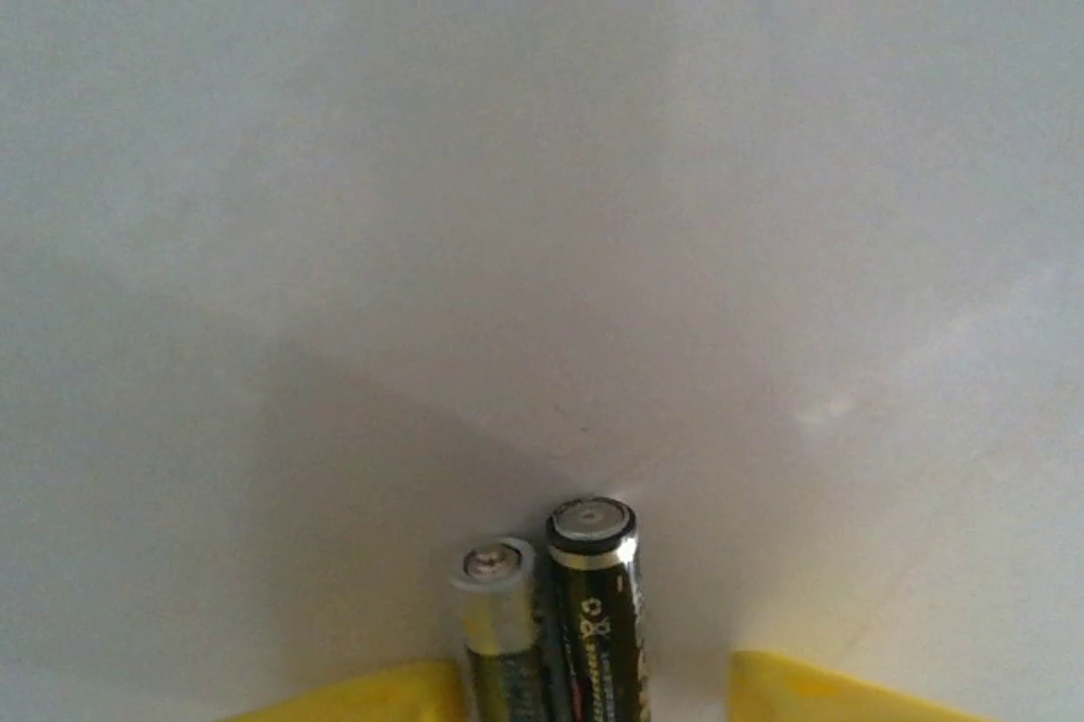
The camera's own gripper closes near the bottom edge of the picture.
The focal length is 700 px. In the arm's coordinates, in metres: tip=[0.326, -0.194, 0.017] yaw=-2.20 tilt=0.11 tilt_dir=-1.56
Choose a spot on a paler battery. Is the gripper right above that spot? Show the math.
Paler battery: at (509, 696)
Spot straight below the gripper: (583, 687)
Offset right in the image: about -0.009 m
Offset up in the image: about 0.008 m
Image right, in the arm's axes = (cos(yaw), sin(yaw)) = (cos(-2.20), sin(-2.20)) = (-0.589, -0.808)
Image up, in the arm's axes = (-sin(yaw), cos(yaw)) = (0.808, -0.589)
Move = offset right * image right + offset up * image up = -0.009 * (-0.589, -0.808) + 0.008 * (0.808, -0.589) = (0.012, 0.003) m
New position = tip + move = (0.326, -0.194) + (0.012, 0.003) = (0.338, -0.191) m
Length of the move = sqrt(0.012^2 + 0.003^2) = 0.012 m
Lined up (within 0.02 m)? 0.012 < 0.02, so yes
